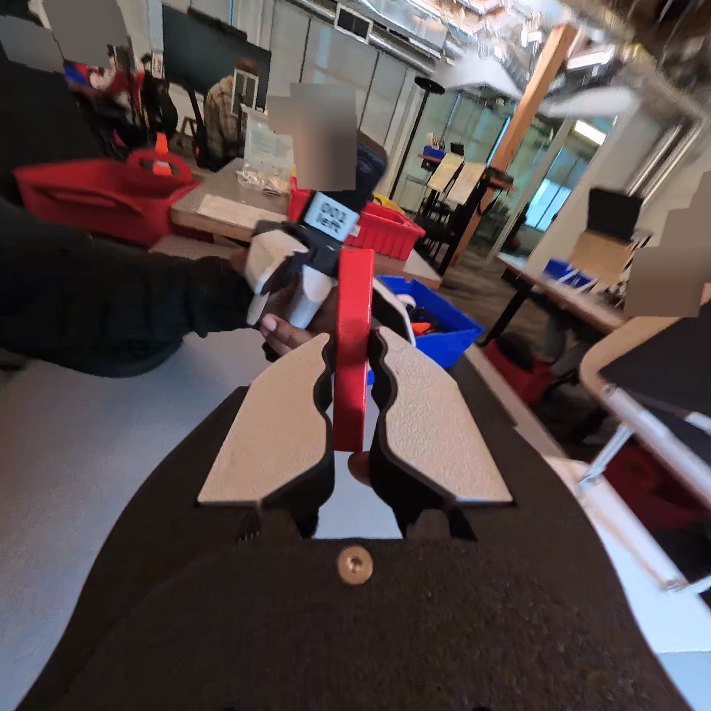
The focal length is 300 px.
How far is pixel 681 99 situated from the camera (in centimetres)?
321.3

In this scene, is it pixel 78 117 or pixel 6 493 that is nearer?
pixel 6 493

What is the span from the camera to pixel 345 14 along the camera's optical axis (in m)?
4.858

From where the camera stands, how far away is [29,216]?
297 millimetres

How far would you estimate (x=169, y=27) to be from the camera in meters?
4.097

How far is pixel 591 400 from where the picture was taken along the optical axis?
2452 millimetres

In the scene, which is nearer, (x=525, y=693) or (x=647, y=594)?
(x=525, y=693)

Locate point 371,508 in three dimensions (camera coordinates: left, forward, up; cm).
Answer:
(-1.7, 32.1, -16.5)

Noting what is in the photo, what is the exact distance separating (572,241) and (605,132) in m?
1.554

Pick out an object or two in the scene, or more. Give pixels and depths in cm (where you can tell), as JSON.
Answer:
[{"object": "red rectangular block", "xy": [352, 346], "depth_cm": 13.1}, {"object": "blue bin", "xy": [434, 327]}]

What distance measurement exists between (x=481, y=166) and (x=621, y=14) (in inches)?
101.34

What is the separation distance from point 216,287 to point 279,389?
23.2 centimetres

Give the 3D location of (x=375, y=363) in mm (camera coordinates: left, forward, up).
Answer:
(-8, 127, -3)

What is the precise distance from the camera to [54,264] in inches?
11.27

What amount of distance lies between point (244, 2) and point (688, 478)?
24.356 ft

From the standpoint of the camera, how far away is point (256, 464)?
0.071m

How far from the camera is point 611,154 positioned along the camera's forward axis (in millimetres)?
3927

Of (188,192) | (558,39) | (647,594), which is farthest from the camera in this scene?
(558,39)
